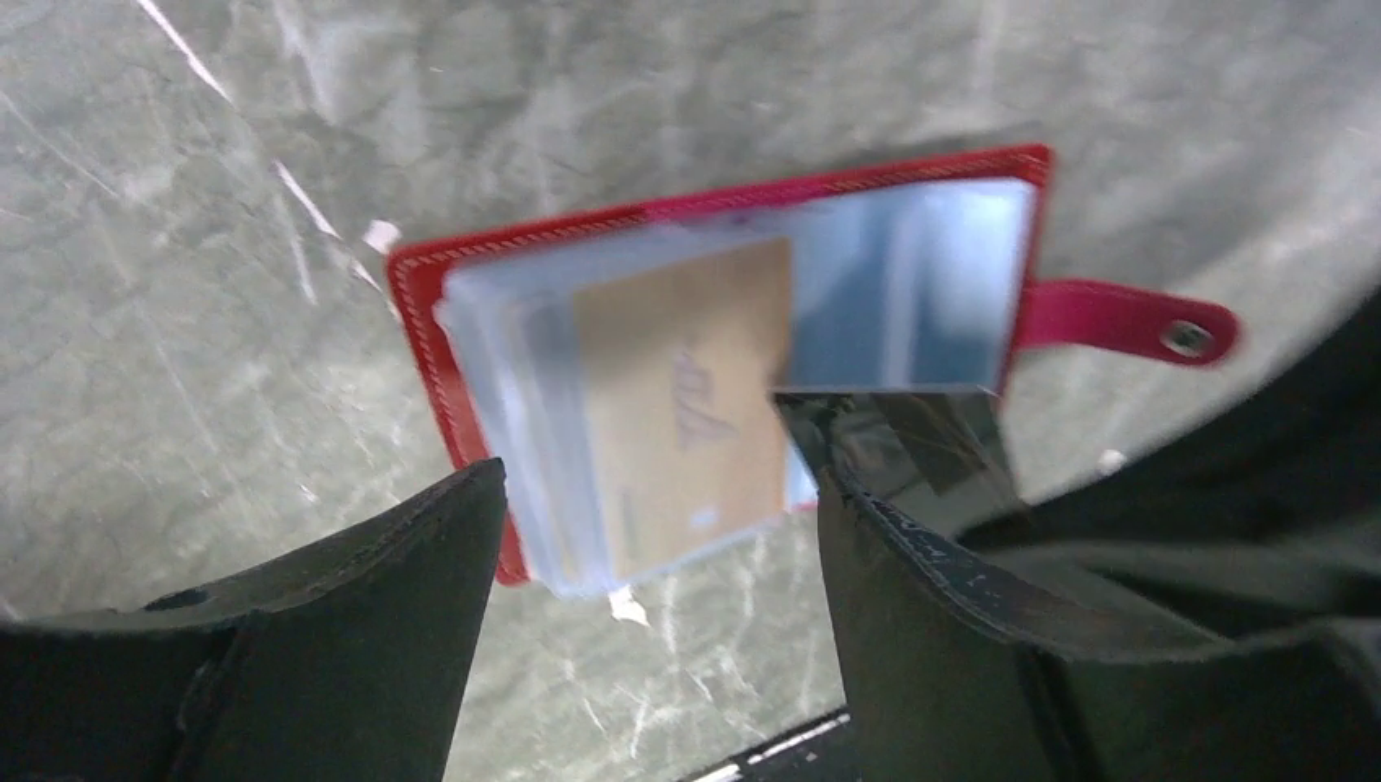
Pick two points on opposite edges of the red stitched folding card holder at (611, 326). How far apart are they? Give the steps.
Real size ≈ 16.7 cm
Edge pixels: (444, 441), (1041, 223)
Size in pixels = √((1041 − 444)² + (441 − 223)²) = 636 px
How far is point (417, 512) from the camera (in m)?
0.11
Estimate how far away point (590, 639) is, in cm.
23.9
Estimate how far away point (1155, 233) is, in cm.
19.8
